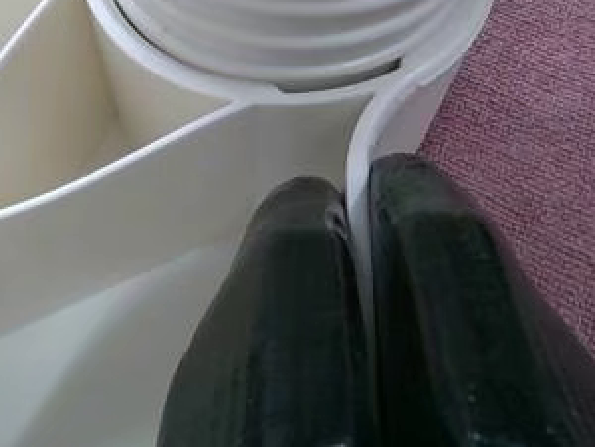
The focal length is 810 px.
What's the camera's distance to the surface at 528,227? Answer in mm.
154 millimetres.
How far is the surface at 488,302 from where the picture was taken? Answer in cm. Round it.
7 centimetres.
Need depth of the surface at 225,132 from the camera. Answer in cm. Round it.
11 centimetres.
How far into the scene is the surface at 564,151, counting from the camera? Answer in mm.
162 millimetres.
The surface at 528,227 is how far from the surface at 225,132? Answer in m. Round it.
0.07 metres.
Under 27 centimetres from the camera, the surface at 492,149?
Yes.
